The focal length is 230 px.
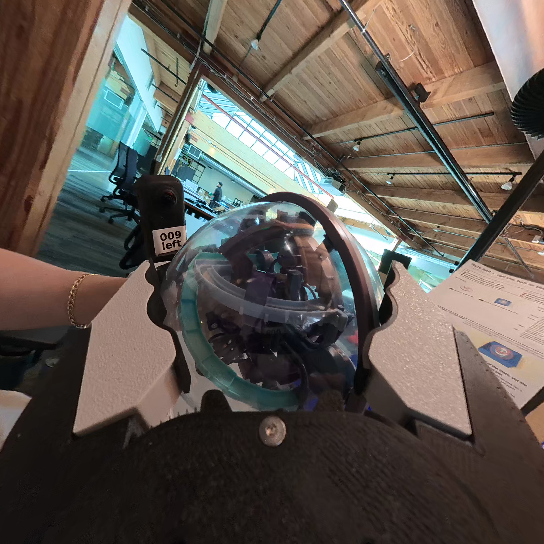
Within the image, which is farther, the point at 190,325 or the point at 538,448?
the point at 190,325

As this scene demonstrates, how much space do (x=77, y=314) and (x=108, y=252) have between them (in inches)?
95.10

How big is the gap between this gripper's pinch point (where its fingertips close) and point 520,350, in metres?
0.611

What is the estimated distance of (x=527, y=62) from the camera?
1.525 metres

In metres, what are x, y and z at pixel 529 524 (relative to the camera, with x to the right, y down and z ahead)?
(0.046, 0.045, 0.041)

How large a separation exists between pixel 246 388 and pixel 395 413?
0.264ft

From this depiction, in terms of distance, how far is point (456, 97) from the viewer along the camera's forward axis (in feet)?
8.050

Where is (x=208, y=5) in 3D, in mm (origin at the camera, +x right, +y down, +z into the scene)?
(-970, -4049, 3464)

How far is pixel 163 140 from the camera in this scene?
14.887 feet

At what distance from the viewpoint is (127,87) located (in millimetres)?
4885

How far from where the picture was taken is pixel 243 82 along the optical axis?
15.332 feet

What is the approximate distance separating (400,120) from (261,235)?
4647mm

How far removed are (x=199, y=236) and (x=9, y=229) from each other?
2.730 ft

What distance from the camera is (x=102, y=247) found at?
2.258 m

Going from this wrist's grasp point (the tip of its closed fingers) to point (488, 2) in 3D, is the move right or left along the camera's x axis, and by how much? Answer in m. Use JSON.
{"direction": "right", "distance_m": 1.306}

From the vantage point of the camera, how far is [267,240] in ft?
0.432

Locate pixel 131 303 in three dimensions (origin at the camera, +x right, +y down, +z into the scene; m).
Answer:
(-0.055, 0.012, 0.090)

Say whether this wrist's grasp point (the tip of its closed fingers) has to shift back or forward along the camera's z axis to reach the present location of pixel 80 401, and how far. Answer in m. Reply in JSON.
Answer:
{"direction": "back", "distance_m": 0.094}

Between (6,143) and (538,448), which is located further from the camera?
(6,143)

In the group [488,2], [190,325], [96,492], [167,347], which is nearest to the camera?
[96,492]

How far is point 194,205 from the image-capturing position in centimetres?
306.2

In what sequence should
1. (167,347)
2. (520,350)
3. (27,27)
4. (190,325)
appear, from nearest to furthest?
1. (167,347)
2. (190,325)
3. (520,350)
4. (27,27)

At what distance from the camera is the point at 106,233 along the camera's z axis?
2644 millimetres

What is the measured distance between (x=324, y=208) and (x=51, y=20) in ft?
2.791

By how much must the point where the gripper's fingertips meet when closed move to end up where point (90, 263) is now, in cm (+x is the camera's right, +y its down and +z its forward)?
(-152.2, -6.0, 176.2)

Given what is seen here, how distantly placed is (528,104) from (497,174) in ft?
12.356

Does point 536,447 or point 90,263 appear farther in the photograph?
point 90,263
